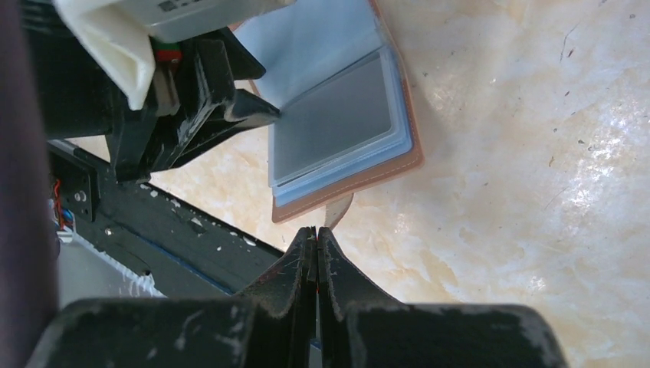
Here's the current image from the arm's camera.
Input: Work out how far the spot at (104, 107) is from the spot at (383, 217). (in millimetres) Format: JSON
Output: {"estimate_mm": 167}
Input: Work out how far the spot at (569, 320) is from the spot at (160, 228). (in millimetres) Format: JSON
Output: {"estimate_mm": 350}
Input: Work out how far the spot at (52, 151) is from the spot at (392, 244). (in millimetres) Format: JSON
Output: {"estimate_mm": 424}
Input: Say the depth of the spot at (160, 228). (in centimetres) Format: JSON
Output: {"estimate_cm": 34.4}
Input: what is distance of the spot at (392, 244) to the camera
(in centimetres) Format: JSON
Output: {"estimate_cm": 22.6}
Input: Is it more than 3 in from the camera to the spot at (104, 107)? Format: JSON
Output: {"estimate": true}
